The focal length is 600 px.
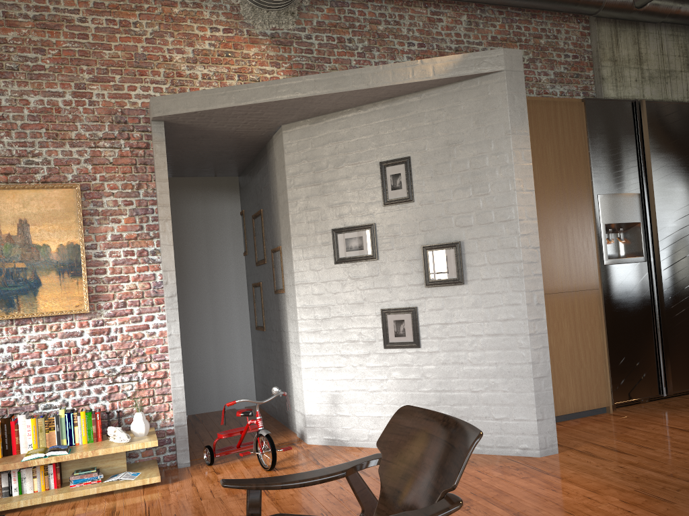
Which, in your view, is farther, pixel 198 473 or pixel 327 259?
pixel 327 259

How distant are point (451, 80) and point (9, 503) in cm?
450

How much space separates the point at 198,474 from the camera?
478 cm

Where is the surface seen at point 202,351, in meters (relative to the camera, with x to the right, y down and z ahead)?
(-1.77, 0.92, 7.43)

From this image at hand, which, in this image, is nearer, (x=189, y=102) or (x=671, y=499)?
(x=671, y=499)

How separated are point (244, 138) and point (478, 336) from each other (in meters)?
3.01

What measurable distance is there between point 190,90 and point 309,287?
2.06 meters

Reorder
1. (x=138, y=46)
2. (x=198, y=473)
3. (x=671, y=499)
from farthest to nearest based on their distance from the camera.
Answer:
(x=138, y=46) > (x=198, y=473) > (x=671, y=499)

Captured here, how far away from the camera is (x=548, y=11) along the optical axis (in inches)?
267

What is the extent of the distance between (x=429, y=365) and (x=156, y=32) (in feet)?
12.3

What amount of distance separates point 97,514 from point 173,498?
500 mm

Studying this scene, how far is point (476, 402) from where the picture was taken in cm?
471

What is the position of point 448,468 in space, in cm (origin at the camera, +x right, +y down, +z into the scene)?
(41, 75, 233)

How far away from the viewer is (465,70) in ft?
15.1

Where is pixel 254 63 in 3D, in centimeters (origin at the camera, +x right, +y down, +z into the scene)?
(-84, -199, 556)

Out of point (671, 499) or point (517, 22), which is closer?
point (671, 499)

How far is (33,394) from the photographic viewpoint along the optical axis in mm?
4788

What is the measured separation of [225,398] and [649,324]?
4.90 meters

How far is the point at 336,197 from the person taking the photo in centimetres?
526

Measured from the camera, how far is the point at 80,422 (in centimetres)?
462

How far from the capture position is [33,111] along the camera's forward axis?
4.88 metres

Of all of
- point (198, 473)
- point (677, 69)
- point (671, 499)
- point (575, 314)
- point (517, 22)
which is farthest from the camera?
point (677, 69)

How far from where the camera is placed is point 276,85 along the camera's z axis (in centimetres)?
483
